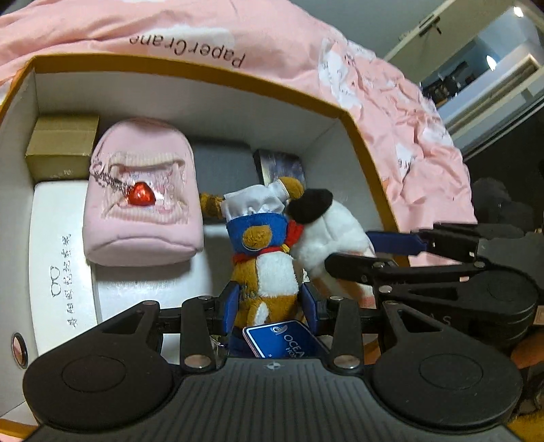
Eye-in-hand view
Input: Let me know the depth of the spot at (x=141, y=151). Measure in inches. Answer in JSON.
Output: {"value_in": 6.6}
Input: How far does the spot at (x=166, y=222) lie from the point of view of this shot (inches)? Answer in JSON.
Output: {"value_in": 6.4}
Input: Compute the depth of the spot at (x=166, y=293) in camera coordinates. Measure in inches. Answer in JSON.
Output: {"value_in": 7.4}
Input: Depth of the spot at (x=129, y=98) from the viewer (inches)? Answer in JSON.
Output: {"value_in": 6.2}
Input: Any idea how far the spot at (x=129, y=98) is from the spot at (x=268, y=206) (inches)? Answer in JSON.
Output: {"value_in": 5.5}
